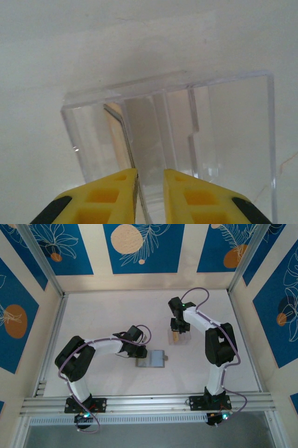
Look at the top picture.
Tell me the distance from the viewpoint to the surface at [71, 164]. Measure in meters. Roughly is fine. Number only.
0.15
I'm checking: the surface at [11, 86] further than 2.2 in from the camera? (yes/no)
Yes
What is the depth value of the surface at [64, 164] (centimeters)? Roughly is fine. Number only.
15
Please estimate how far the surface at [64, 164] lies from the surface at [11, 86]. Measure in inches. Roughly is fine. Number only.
3
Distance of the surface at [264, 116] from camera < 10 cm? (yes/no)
No
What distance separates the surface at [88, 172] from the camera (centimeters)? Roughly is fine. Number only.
15
